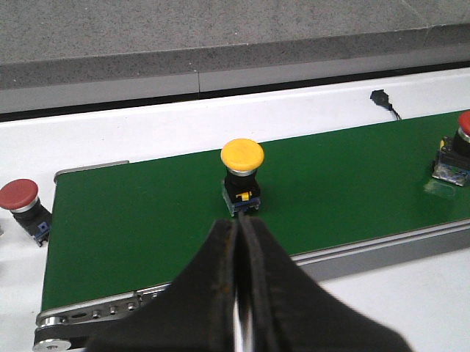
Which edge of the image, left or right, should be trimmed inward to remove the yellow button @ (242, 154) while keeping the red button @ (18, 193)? right
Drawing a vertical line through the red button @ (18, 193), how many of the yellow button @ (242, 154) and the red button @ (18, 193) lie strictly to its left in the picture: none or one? none
